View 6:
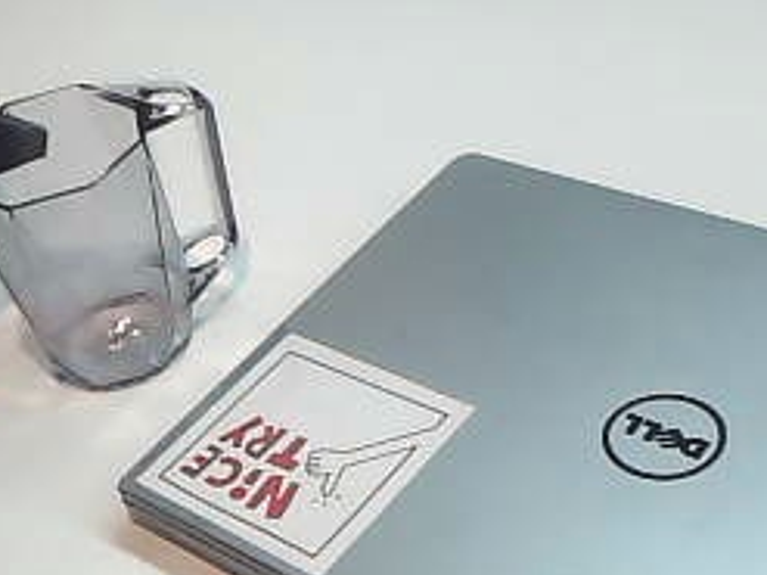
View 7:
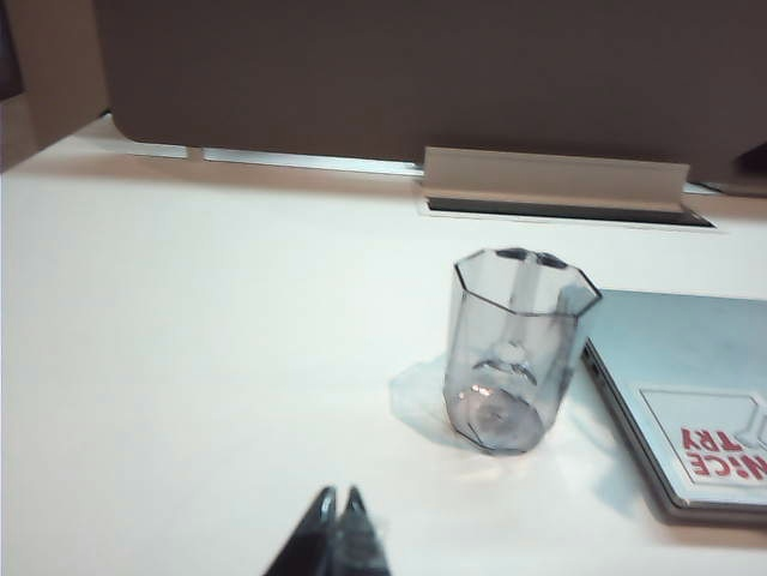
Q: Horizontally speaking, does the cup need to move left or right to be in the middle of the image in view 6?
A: Right
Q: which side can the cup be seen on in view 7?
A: Right
